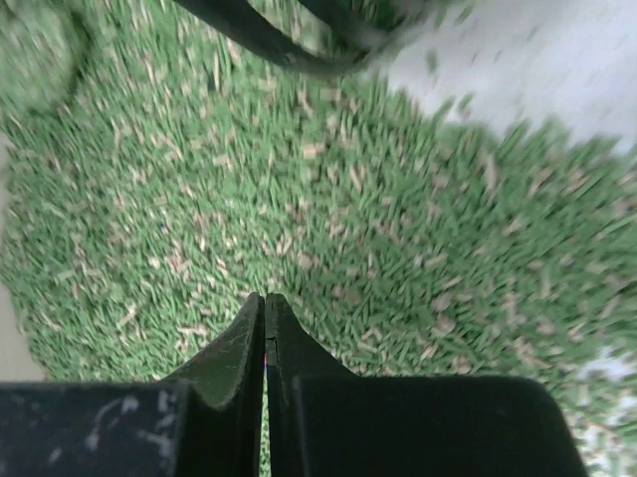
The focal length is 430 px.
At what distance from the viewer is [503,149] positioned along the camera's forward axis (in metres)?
0.123

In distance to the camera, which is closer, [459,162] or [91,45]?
[459,162]

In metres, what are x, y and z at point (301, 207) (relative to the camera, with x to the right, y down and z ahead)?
(-0.006, -0.011, 0.150)

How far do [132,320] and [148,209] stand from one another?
0.052 meters

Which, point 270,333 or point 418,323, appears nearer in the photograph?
point 270,333

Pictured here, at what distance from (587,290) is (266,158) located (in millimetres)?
105

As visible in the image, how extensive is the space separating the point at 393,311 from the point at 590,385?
59 mm

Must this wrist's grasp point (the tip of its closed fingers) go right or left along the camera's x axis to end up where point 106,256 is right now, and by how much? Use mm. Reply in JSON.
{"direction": "left", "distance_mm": 77}

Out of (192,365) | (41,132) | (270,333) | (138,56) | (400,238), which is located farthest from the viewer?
(41,132)

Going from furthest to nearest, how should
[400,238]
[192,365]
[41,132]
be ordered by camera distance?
[41,132], [400,238], [192,365]

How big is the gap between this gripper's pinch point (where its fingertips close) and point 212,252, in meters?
0.035

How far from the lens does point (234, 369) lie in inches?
3.22

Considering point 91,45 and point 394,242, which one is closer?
point 394,242

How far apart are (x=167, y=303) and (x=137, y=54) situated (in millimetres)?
101

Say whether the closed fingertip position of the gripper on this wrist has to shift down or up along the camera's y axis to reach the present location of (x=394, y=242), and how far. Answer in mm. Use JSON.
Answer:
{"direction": "up", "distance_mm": 20}

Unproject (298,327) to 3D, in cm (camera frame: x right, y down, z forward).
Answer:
(-0.5, 2.2, 10.8)

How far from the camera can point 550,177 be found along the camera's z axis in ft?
0.393

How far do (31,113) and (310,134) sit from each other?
0.132m

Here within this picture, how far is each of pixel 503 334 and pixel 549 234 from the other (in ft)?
0.111

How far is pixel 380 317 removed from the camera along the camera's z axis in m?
0.148

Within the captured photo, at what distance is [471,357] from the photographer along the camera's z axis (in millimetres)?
141

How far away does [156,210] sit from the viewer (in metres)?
0.172

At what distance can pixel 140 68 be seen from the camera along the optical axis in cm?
16.3

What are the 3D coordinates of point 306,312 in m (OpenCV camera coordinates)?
(-0.005, 0.027, 0.157)

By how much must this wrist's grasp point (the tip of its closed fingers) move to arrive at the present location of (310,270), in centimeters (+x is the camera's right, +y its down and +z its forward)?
(1.4, -1.0, 0.6)

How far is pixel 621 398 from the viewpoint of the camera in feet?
0.423

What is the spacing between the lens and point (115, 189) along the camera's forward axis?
18.0 cm
